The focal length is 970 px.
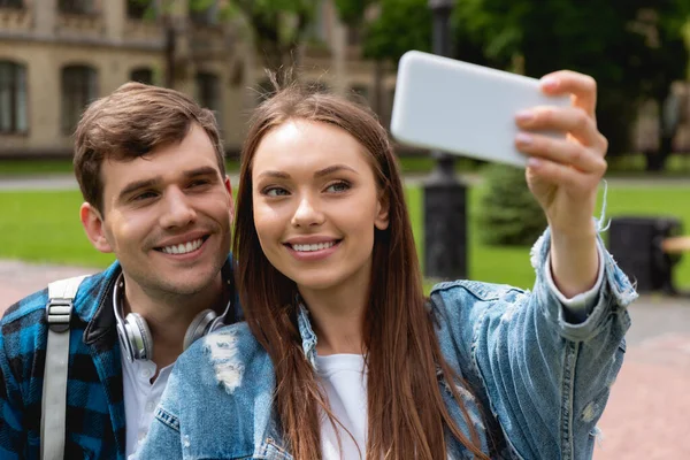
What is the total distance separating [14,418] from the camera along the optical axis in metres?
2.45

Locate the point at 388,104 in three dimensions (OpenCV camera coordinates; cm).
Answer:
(189, -553, 4250)

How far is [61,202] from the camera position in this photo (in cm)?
1886

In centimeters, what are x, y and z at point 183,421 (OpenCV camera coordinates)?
(-33, 39, 197)

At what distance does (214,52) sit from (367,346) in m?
36.2

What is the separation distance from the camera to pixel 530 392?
5.98 ft

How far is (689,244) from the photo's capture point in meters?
9.19

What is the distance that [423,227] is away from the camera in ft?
31.7

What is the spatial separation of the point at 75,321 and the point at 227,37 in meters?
34.6

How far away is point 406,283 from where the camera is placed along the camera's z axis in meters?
2.13

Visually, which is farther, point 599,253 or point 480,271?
point 480,271

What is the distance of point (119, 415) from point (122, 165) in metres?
0.63

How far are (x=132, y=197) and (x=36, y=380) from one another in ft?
1.72

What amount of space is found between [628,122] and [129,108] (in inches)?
1465

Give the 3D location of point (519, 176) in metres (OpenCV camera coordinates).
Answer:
(2.29, -0.70, 12.70)

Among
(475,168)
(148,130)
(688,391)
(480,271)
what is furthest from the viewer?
(475,168)

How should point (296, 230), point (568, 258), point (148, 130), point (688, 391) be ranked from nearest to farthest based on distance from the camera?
point (568, 258), point (296, 230), point (148, 130), point (688, 391)

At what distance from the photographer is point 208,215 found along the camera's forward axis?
8.02 feet

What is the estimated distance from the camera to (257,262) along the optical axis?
7.27ft

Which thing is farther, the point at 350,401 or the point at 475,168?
the point at 475,168

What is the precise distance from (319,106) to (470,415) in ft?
2.38

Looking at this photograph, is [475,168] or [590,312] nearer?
[590,312]

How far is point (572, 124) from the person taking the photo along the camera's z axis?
4.77 ft
